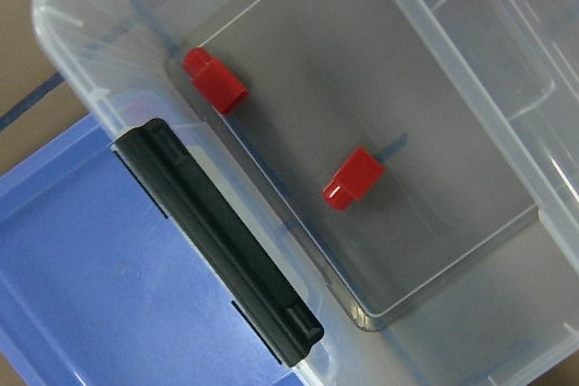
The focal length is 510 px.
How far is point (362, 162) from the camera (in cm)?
45.0
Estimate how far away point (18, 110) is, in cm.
47.5
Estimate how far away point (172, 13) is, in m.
0.46
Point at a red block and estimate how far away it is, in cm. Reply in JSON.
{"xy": [219, 86], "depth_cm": 43.8}
